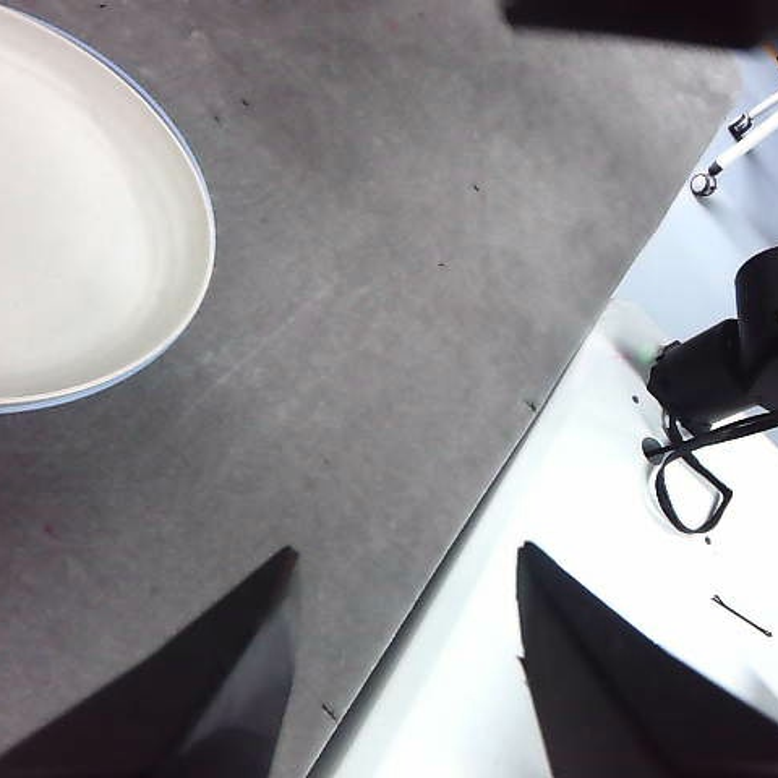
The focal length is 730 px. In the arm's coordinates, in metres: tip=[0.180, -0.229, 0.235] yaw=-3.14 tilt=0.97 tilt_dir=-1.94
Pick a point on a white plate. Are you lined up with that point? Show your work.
White plate: pixel (51, 222)
Going straight down, the gripper lands at: (157, 708)
Offset right in the picture ≈ -0.082 m
Offset up in the picture ≈ 0.181 m
Picture right, in the arm's axes = (cos(yaw), sin(yaw)) = (cos(-3.14), sin(-3.14)) = (-1.000, -0.002)
Picture up, in the arm's axes = (-sin(yaw), cos(yaw)) = (0.002, -1.000)
Move = offset right · picture right + offset up · picture up = -0.082 · (-1.000, -0.002) + 0.181 · (0.002, -1.000) = (0.082, -0.181) m
Target = tip + move = (0.180, -0.229) + (0.082, -0.181) = (0.262, -0.410) m
Length of the move = √(0.082² + (-0.181)²) = 0.199 m
Lined up (within 0.02 m)? 0.199 ≥ 0.02, so no
